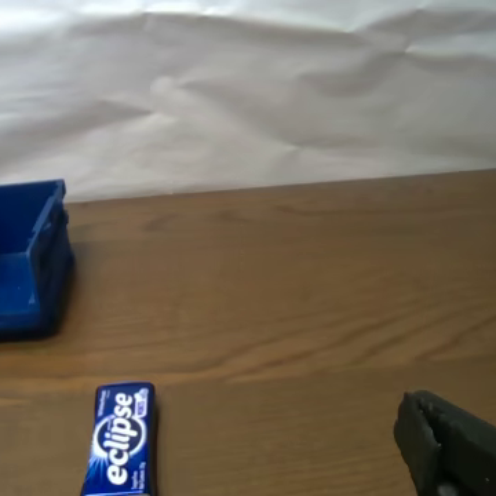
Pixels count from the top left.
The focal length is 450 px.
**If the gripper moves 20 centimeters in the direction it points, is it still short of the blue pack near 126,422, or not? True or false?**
false

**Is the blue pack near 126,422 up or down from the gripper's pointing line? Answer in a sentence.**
You'd move down.

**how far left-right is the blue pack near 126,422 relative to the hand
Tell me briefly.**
Close to 4.0 centimeters left.

